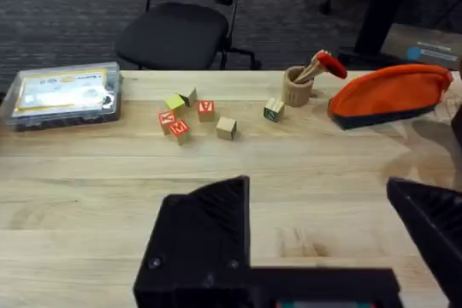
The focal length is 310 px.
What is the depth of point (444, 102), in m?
0.647
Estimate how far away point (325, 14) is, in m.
2.258
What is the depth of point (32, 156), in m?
0.577
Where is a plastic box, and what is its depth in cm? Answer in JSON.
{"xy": [65, 89], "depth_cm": 61.5}
